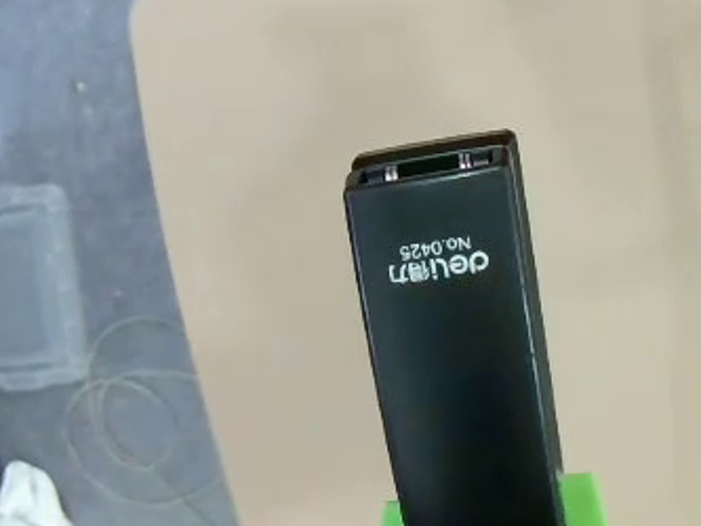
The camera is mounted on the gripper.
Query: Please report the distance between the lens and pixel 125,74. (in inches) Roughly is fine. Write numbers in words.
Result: Fifty-five inches
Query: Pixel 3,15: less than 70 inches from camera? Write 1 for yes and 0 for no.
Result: 1
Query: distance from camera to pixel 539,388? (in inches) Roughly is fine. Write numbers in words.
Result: Four inches
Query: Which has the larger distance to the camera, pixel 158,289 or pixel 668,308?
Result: Pixel 158,289
